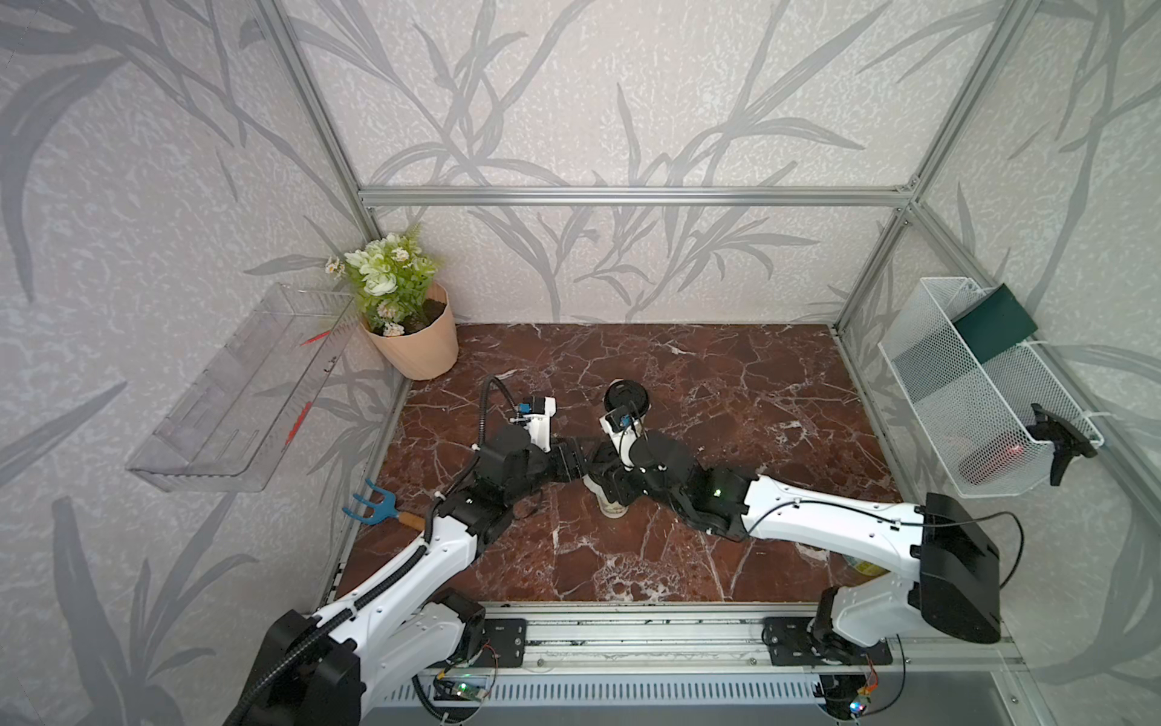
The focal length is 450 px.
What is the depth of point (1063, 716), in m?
0.681
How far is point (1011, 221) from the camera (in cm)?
75.5
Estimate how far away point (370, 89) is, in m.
0.814
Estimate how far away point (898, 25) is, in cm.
75.1
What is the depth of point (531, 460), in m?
0.695
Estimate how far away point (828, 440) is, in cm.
100.8
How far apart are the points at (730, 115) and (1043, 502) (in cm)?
84.8
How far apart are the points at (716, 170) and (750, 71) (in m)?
0.186
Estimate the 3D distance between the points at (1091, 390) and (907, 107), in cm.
58.1
